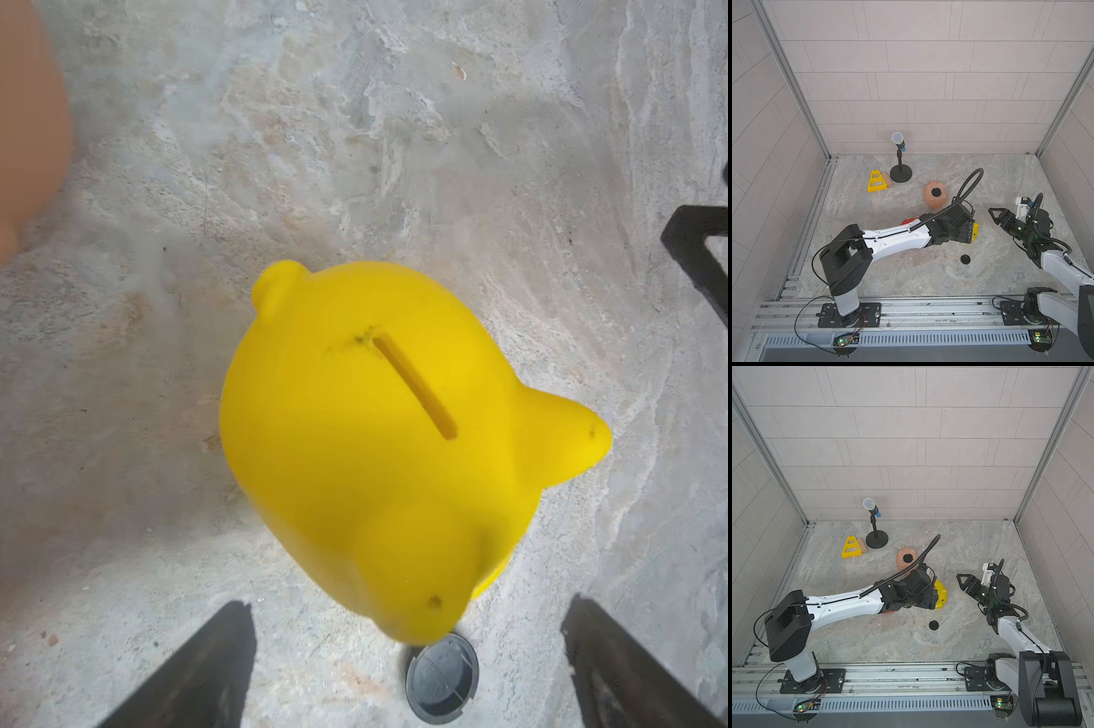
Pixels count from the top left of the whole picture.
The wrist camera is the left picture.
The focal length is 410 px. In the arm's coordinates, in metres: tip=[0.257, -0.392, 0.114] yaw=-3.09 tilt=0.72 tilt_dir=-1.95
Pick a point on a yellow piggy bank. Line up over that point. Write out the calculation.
Yellow piggy bank: at (371, 428)
Where the gripper would land: (412, 612)
Error right in the image: about -0.008 m
Error up in the image: about 0.040 m
Image right, in the arm's axes = (cos(yaw), sin(yaw)) = (cos(-3.09), sin(-3.09)) = (-0.999, -0.052)
Image up, in the arm's axes = (-sin(yaw), cos(yaw)) = (0.052, -0.999)
Move = error right * image right + error up * image up = -0.008 * (-0.999, -0.052) + 0.040 * (0.052, -0.999) = (0.010, -0.040) m
Goal = tip + move = (0.257, -0.392) + (0.010, -0.040) = (0.267, -0.432) m
Length of the move = sqrt(0.010^2 + (-0.040)^2) = 0.041 m
Lined up before moving (within 0.02 m)? 0.041 >= 0.02, so no
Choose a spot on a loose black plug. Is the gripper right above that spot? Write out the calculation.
Loose black plug: at (441, 678)
Where the gripper would land: (412, 612)
Error right in the image: about 0.050 m
Error up in the image: about -0.064 m
Image right, in the arm's axes = (cos(yaw), sin(yaw)) = (cos(-3.09), sin(-3.09)) = (-0.999, -0.052)
Image up, in the arm's axes = (-sin(yaw), cos(yaw)) = (0.052, -0.999)
Move = error right * image right + error up * image up = 0.050 * (-0.999, -0.052) + (-0.064) * (0.052, -0.999) = (-0.053, 0.061) m
Goal = tip + move = (0.257, -0.392) + (-0.053, 0.061) = (0.204, -0.331) m
Length of the move = sqrt((-0.053)^2 + 0.061^2) = 0.081 m
Lined up (within 0.02 m)? 0.081 >= 0.02, so no
